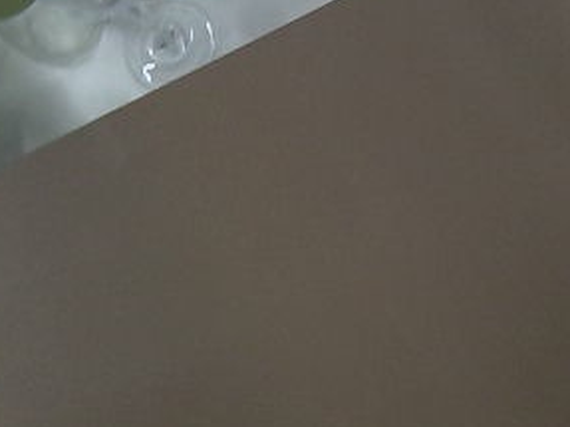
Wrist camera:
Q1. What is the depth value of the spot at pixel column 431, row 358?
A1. around 499 mm

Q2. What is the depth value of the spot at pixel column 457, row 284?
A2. around 504 mm

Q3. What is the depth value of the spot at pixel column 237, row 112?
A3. around 559 mm

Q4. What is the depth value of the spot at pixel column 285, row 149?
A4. around 547 mm

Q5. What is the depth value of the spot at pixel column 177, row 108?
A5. around 570 mm

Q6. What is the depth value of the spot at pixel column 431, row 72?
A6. around 533 mm

